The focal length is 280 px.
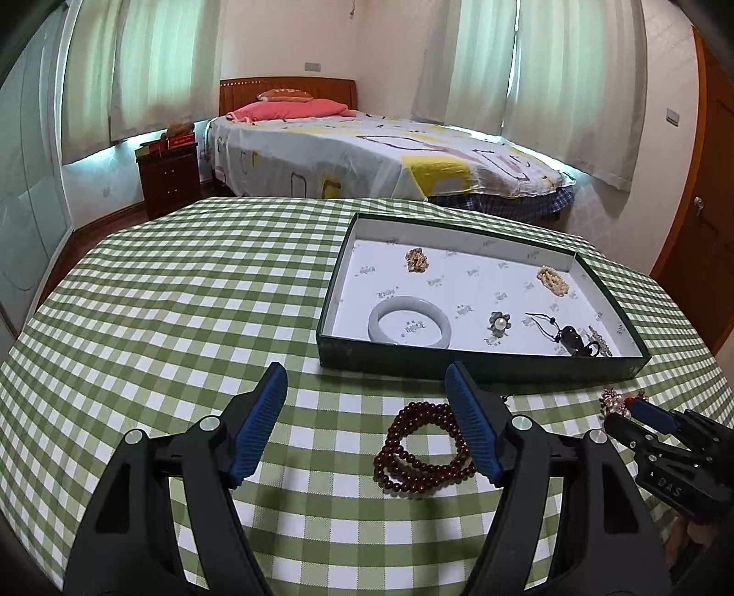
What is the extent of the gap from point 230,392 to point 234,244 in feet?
0.72

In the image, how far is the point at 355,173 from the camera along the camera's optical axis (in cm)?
59.8

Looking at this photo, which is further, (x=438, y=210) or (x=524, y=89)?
(x=524, y=89)

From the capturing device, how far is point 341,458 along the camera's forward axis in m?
0.15

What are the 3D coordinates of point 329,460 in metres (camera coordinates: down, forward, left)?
(0.096, 0.144, 0.022)

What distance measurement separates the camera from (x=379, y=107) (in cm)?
223.1

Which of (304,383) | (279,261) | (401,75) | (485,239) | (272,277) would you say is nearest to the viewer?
(304,383)

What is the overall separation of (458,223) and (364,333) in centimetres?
26.6

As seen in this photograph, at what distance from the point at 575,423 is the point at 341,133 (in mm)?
867

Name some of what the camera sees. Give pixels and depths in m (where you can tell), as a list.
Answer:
- pearl ring [499, 323]
- dark red bead bracelet [421, 449]
- white bangle [408, 323]
- nightstand [169, 178]: 1.476 m
- green tray [481, 372]: 0.185 m
- bed [367, 156]: 0.559 m

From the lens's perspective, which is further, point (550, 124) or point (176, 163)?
point (176, 163)

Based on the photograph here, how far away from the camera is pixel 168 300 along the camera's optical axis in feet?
0.77

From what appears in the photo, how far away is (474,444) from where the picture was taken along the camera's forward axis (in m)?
0.08

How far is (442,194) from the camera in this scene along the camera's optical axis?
0.59 m

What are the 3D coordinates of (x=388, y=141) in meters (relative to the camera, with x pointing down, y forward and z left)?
(-0.420, 0.689, -0.058)

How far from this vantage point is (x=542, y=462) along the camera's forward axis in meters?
0.05

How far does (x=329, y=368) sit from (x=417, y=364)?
6.3 centimetres

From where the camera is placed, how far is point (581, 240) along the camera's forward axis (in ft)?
1.77
